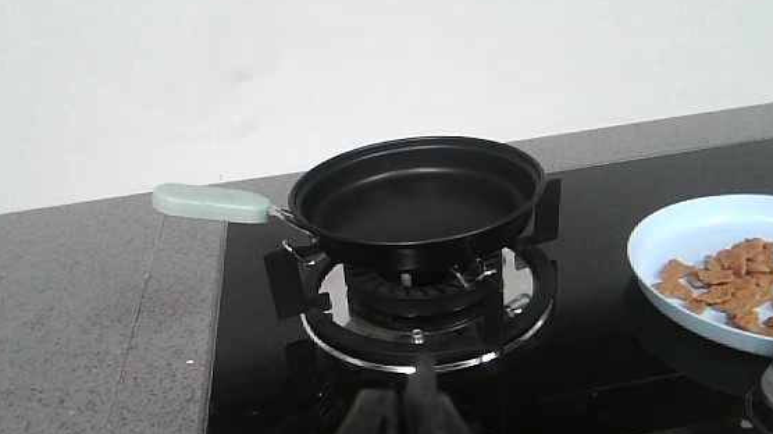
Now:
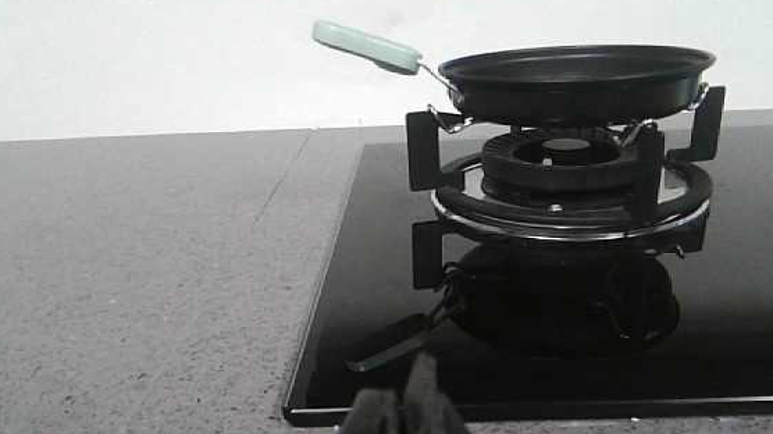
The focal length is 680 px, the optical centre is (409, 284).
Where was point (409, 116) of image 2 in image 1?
[268, 257]
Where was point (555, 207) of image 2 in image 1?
[416, 334]
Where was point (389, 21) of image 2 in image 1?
[235, 80]
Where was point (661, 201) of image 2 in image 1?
[511, 308]
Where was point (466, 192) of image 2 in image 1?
[332, 312]
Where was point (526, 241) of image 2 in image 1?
[390, 373]
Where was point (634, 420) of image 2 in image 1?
out of view
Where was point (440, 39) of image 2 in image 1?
[290, 93]
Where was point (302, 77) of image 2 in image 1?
[151, 142]
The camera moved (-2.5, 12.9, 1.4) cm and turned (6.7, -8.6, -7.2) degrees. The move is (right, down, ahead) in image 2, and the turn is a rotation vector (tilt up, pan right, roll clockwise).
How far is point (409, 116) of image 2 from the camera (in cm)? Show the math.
In image 1: (268, 257)
Lens distortion: small
Corrected for the turn = (268, 257) rotated by (-6.7, 8.6, 7.2) degrees = (371, 326)
Shift in y = 326 - 116 = 210 px
Pixels from centre = 326 - 284 = 42 px
Depth = (focal length × move down - pixels from centre × move ahead) / shift = (680 × 12.9 - 42 × 1.4) / 210 = (8772 - 58.8) / 210 = 8713.2 / 210 = 41.5 cm
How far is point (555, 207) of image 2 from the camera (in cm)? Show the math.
In image 1: (416, 334)
Lens distortion: small
Corrected for the turn = (416, 334) rotated by (-6.7, 8.6, 7.2) degrees = (508, 423)
Shift in y = 423 - 207 = 216 px
Pixels from centre = 423 - 284 = 139 px
Depth = (focal length × move down - pixels from centre × move ahead) / shift = (680 × 12.9 - 139 × 1.4) / 216 = (8772 - 194.6) / 216 = 8577.4 / 216 = 39.7 cm
